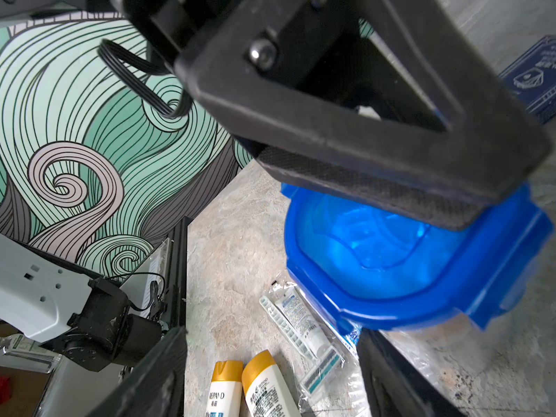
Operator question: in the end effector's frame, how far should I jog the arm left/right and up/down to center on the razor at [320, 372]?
right 4.6 cm, down 13.0 cm
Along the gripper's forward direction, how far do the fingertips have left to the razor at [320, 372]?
6.3 cm
